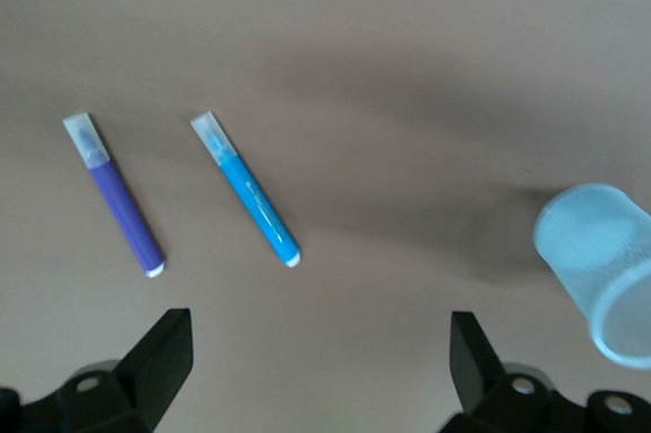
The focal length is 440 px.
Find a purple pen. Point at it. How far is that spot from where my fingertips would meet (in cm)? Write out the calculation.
Where the fingertips would meet: pixel (326, 322), depth ≈ 16.4 cm
Purple pen: pixel (81, 128), depth ≈ 29.3 cm
Ahead = object depth − fingertip depth = 29.3 − 16.4 = 12.9 cm
Right of the fingertips ≈ -17.3 cm
Down from the fingertips ≈ -8.2 cm
Distance = √(ahead² + right² + down²) = √(12.9² + (-17.3)² + (-8.2)²) = 23.1 cm
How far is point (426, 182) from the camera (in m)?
0.331
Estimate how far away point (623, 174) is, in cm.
33.7
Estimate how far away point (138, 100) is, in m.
0.295
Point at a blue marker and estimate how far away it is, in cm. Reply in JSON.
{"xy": [205, 125], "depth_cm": 30.1}
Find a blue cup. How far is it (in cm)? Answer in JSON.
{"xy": [604, 227], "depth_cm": 29.8}
